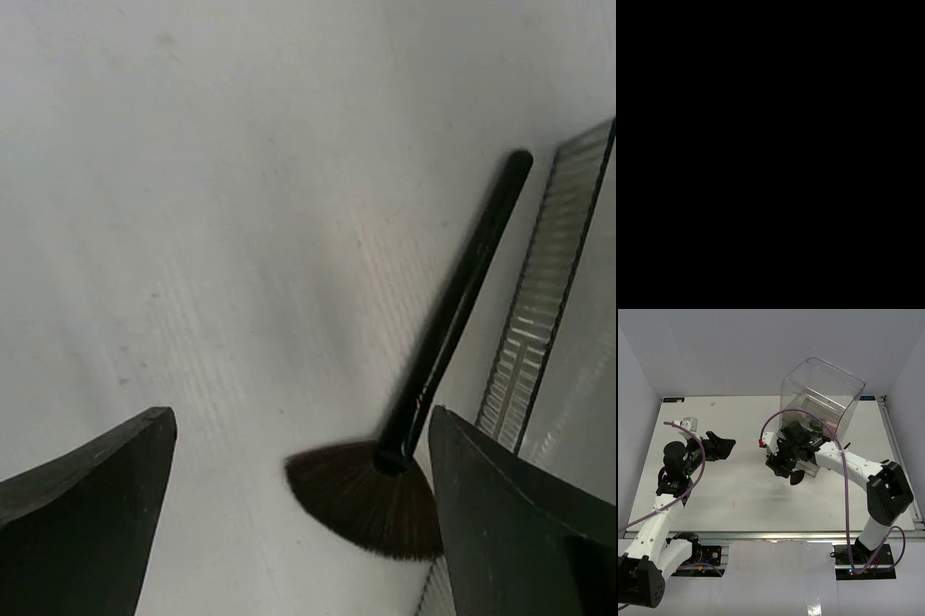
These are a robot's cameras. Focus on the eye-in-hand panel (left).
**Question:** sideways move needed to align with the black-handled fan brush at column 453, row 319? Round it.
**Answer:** From here, 6 centimetres right.

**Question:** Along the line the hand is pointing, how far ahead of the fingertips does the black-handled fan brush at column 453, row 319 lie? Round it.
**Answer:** About 9 centimetres along the axis.

